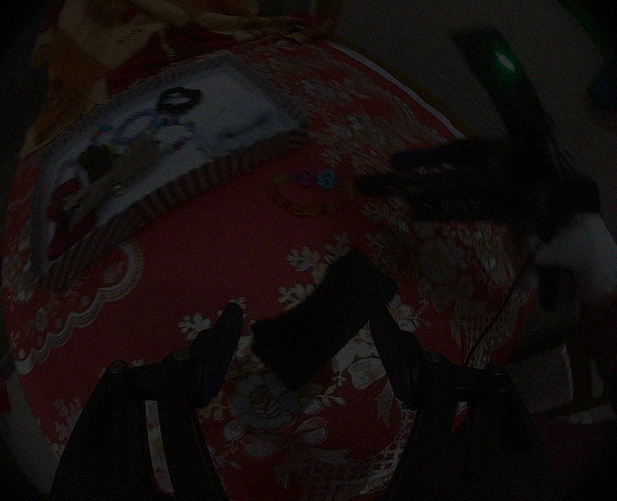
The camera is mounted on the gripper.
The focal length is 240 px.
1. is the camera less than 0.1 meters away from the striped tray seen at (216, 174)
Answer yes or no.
No.
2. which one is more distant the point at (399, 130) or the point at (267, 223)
The point at (399, 130).
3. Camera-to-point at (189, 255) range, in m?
0.183 meters.
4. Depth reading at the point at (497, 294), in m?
0.216 meters.
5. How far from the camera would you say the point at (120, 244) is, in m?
0.174 meters.
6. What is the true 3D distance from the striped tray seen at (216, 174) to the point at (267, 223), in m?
0.065 meters.
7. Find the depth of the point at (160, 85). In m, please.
0.238 meters.
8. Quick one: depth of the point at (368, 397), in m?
0.163 meters.
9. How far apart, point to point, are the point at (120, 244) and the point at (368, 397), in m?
0.258 meters.
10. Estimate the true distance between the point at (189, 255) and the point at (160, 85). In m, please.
0.281 meters.
